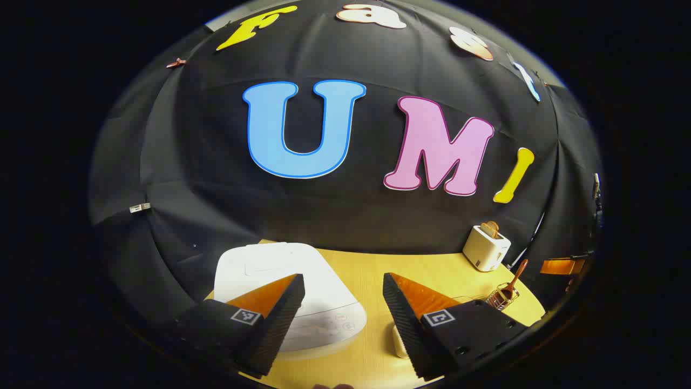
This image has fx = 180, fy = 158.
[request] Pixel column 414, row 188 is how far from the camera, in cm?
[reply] Pixel column 414, row 188 is at a depth of 49.6 centimetres.
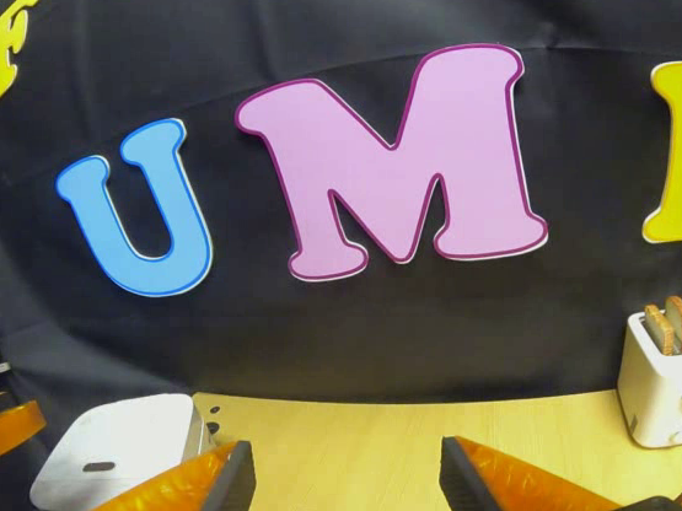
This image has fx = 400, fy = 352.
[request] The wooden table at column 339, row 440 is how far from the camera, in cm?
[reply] The wooden table at column 339, row 440 is at a depth of 66.0 centimetres.
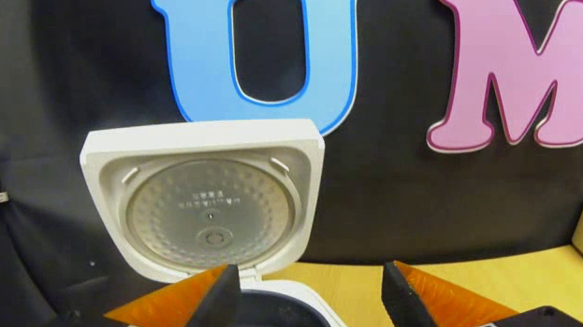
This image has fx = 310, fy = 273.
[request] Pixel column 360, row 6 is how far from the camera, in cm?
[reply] Pixel column 360, row 6 is at a depth of 34.6 centimetres.
